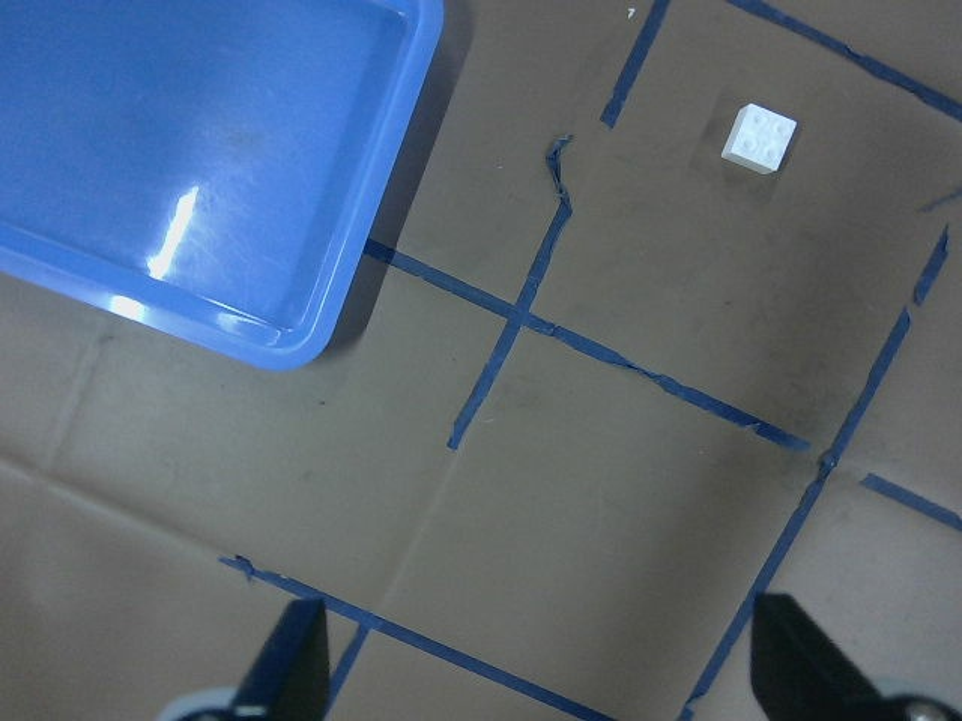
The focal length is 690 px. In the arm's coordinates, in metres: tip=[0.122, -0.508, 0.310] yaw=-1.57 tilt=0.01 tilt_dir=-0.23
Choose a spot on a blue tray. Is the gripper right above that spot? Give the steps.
Blue tray: at (199, 149)
Spot straight below the gripper: (502, 409)
Error right in the image ≈ -0.195 m
Error up in the image ≈ 0.174 m
Image right, in the arm's axes = (cos(yaw), sin(yaw)) = (cos(-1.57), sin(-1.57)) = (0.001, -1.000)
Image up, in the arm's axes = (-sin(yaw), cos(yaw)) = (1.000, 0.001)
Move = error right × image right + error up × image up = -0.195 × (0.001, -1.000) + 0.174 × (1.000, 0.001) = (0.174, 0.195) m
New position = tip + move = (0.122, -0.508) + (0.174, 0.195) = (0.296, -0.313) m
Length of the move = √(0.174² + 0.195²) = 0.261 m
Lined up (within 0.02 m)? 0.261 ≥ 0.02, so no
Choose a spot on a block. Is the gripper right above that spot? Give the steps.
Block: at (759, 138)
Spot straight below the gripper: (502, 409)
Error right in the image ≈ 0.161 m
Error up in the image ≈ 0.172 m
Image right, in the arm's axes = (cos(yaw), sin(yaw)) = (cos(-1.57), sin(-1.57)) = (0.001, -1.000)
Image up, in the arm's axes = (-sin(yaw), cos(yaw)) = (1.000, 0.001)
Move = error right × image right + error up × image up = 0.161 × (0.001, -1.000) + 0.172 × (1.000, 0.001) = (0.172, -0.161) m
New position = tip + move = (0.122, -0.508) + (0.172, -0.161) = (0.294, -0.669) m
Length of the move = √(0.172² + (-0.161)²) = 0.236 m
Lined up (within 0.02 m)? 0.236 ≥ 0.02, so no
